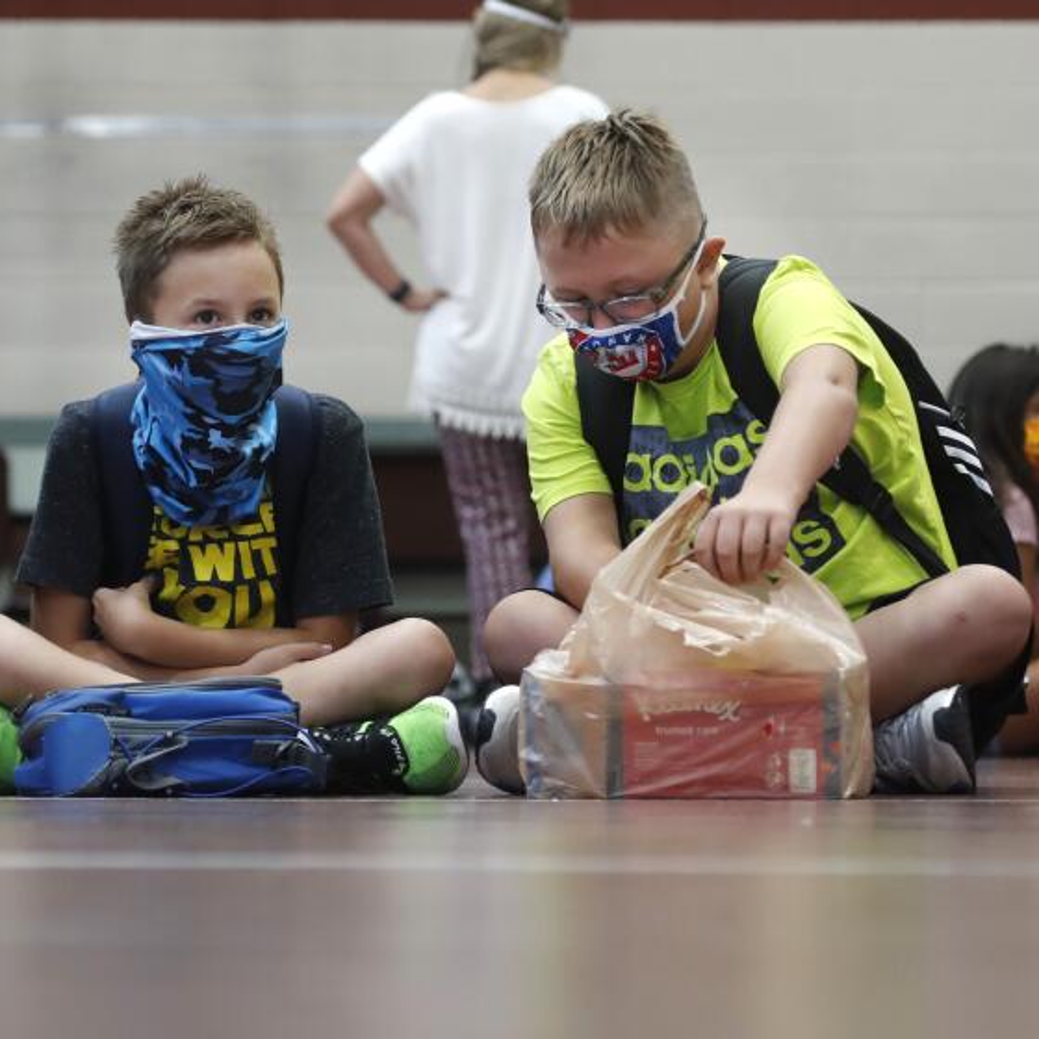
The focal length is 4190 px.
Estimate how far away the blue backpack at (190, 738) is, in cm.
484.3
